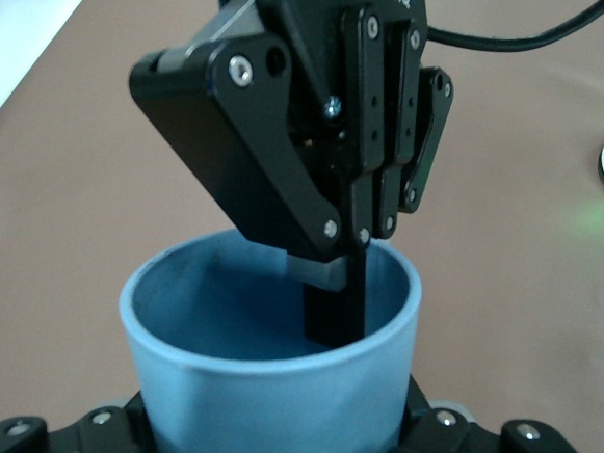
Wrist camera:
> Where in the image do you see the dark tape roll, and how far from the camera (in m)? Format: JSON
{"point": null, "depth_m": null}
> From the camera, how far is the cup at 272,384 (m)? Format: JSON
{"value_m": 0.082}
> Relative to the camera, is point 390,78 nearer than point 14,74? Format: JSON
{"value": true}
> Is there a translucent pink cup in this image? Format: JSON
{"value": false}
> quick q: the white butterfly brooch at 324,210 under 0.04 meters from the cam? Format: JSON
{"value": null}
